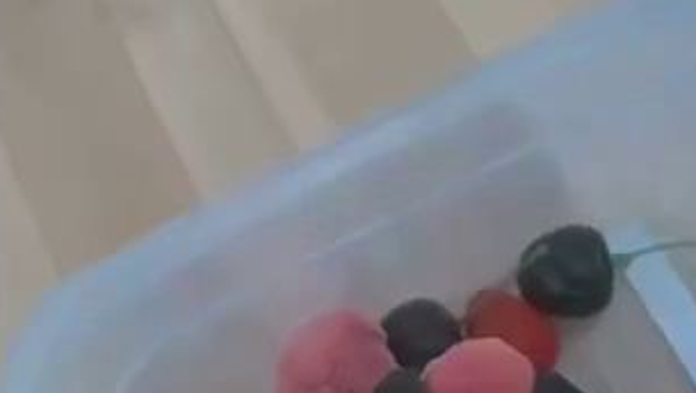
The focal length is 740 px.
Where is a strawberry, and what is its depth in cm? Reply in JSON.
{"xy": [503, 318], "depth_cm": 18.0}
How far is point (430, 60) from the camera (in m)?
0.22
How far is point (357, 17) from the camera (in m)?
0.23
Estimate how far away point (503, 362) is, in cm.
10.4
